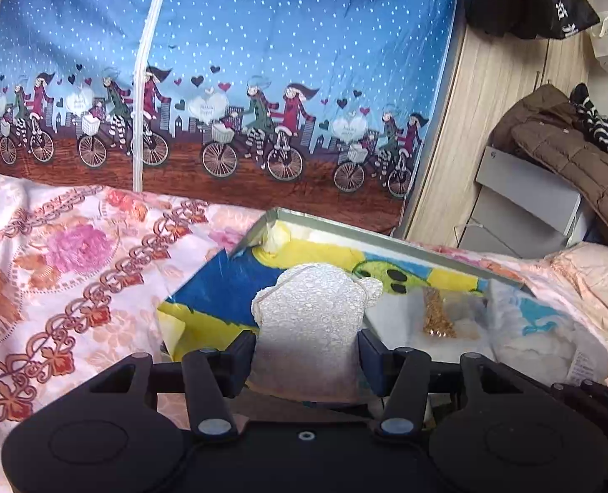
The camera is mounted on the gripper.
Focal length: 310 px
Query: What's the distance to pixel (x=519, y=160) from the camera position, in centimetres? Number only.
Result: 73.1
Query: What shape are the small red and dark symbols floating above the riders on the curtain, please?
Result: Heart-shaped
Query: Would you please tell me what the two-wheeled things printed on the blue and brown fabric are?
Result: Bicycles
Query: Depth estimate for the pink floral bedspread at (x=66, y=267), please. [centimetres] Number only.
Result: 23.8
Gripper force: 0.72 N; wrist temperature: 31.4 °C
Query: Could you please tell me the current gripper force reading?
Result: The gripper force reading is 0.72 N.
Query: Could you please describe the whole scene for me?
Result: A black gripper is holding a pale, slice-shaped object over a shallow tray with a bright yellow and blue lining and some clear packets. The tray rests on a floral bedspread. Behind it are a curtain printed with couples riding bicycles and a light wooden panel with some dark clothing nearby.
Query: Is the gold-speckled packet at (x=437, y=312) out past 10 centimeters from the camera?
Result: Yes
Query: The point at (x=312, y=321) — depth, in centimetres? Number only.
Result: 14.9
